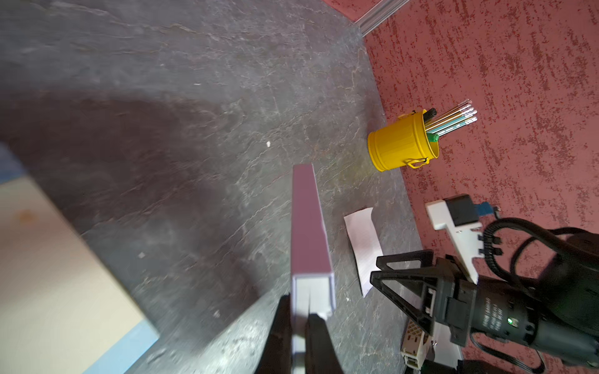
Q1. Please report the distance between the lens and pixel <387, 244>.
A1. approx. 45.0 cm

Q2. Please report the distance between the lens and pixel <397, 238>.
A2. approx. 49.1 cm

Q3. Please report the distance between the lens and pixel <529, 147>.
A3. approx. 47.0 cm

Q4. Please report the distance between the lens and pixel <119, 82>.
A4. approx. 17.3 cm

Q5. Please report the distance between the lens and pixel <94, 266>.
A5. approx. 13.7 cm

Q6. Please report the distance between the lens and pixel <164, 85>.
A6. approx. 19.7 cm

